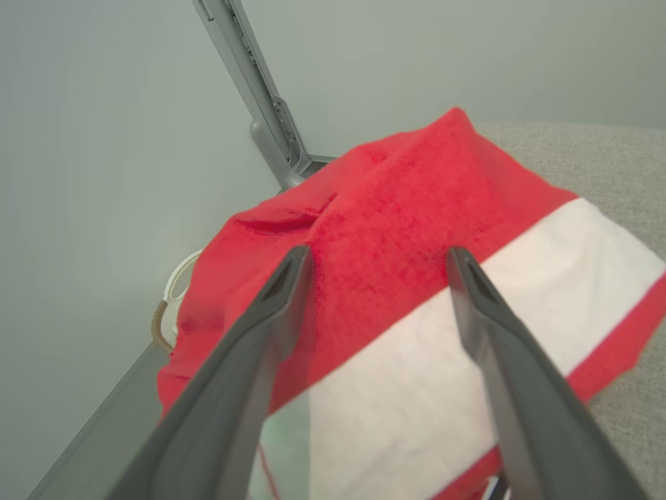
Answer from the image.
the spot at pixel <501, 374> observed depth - 2.6 in
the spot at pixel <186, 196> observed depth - 23.7 in
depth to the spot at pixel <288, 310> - 3.3 in
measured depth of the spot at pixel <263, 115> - 27.4 in
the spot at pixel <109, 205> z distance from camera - 20.0 in
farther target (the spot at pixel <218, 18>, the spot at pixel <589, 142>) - the spot at pixel <218, 18>
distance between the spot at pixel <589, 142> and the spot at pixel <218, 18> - 23.6 in
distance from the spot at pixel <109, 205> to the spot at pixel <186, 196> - 4.7 in
